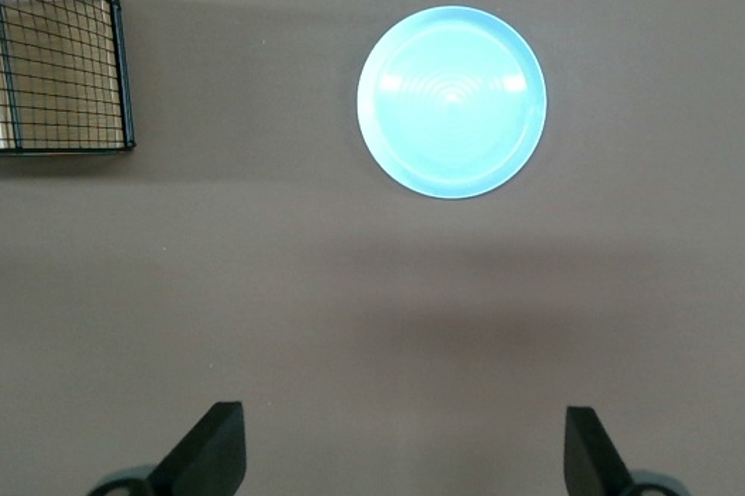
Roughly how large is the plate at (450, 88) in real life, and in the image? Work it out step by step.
Real size ≈ 18.7 cm
Edges: (451, 6), (451, 198)
Size in the image = 198 - 6 = 192 px
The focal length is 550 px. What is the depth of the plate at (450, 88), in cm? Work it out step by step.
Depth = focal length * real size / size in the image = 550 * 18.7 / 192 = 53.6 cm
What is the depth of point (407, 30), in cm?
53.5
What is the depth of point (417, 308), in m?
0.586
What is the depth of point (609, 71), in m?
0.541
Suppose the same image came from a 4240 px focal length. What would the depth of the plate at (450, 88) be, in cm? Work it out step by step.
Depth = focal length * real size / size in the image = 4240 * 18.7 / 192 = 413.0 cm
